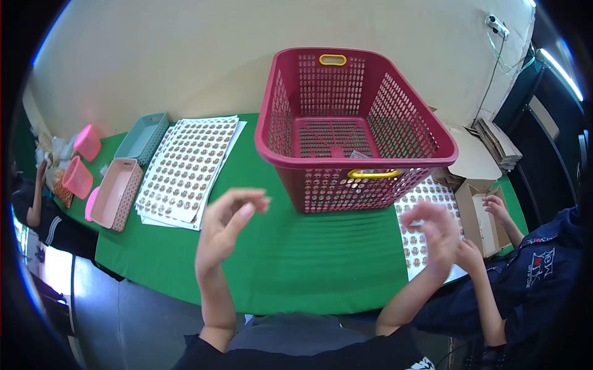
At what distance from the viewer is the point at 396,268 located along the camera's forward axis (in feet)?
1.60

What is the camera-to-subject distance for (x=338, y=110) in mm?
790

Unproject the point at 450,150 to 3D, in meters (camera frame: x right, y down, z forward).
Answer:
(0.326, -0.063, 0.318)

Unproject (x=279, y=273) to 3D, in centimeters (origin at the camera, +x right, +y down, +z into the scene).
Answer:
(-5.8, 25.7, 46.7)

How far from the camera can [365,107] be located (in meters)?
0.75

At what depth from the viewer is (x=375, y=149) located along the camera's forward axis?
696 millimetres

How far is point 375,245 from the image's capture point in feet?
1.71

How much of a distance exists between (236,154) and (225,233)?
0.55 metres

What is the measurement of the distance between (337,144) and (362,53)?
15.04 inches

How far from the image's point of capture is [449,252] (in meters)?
0.16

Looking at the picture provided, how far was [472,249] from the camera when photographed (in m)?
0.33

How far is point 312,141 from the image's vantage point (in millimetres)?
729

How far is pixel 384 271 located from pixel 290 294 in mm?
282

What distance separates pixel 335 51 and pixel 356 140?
1.200 feet

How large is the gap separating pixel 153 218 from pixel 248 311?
1.526 ft

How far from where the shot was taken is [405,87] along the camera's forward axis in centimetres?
48.1

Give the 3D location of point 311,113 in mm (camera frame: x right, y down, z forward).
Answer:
(43, -290, 799)
